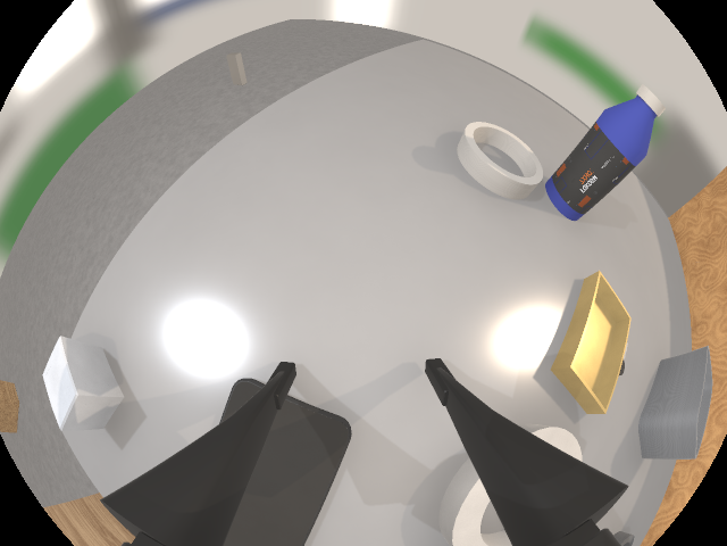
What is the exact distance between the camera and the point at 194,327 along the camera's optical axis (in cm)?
13.6

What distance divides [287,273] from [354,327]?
0.183ft

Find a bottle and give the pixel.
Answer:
[601,156]

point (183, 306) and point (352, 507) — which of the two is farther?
point (183, 306)

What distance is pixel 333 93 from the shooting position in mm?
250

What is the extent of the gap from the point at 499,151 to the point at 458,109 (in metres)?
0.087

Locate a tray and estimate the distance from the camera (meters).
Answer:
(595,346), 0.149 meters

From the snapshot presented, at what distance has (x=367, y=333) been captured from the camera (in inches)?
5.76

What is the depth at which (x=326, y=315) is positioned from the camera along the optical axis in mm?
148

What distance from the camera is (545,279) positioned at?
17.3 centimetres

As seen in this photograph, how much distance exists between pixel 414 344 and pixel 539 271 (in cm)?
13.1

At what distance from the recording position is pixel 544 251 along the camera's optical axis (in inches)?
7.23

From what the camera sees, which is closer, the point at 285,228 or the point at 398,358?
the point at 398,358

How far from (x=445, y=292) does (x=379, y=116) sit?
0.202 meters

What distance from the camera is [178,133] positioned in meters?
1.300

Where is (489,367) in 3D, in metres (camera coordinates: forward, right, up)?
(0.142, 0.084, -0.063)

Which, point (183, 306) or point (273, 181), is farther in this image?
point (273, 181)

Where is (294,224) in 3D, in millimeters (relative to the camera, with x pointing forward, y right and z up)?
(171, -50, 35)

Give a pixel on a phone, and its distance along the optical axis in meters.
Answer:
[287,471], 0.103 meters

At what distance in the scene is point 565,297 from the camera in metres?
0.168
